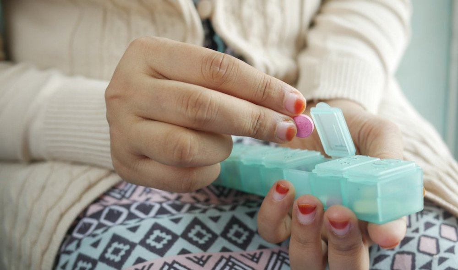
1. From the viewpoint of this shot, is the teal pill organizer under 130 mm away? Answer in JSON.
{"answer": false}
2. please estimate depth for the point at 61,130
Use mm. Answer in JSON.
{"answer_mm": 368}
3. What distance is there between the teal pill organizer located at 331,174 and the point at 50,171? Use mm. Answer in JSON.
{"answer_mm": 197}
4. Camera distance of the point at 50,171? Use mm. Answer in JSON.
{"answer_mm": 364}
5. Let me know the depth of the point at 268,209. Use mm. Answer in JSON.
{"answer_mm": 303}
6. In this picture, how far from the camera is the point at 187,175? Use mm. Answer in JSON.
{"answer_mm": 294}
